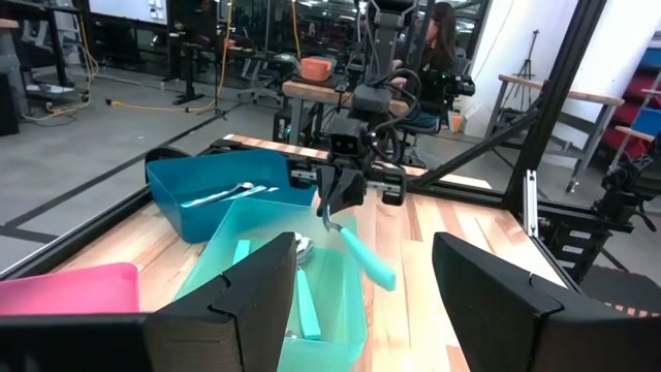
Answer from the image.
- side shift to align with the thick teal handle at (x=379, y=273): right: 2.8 cm
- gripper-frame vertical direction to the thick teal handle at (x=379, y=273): down
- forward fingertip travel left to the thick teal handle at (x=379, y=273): 14.9 cm
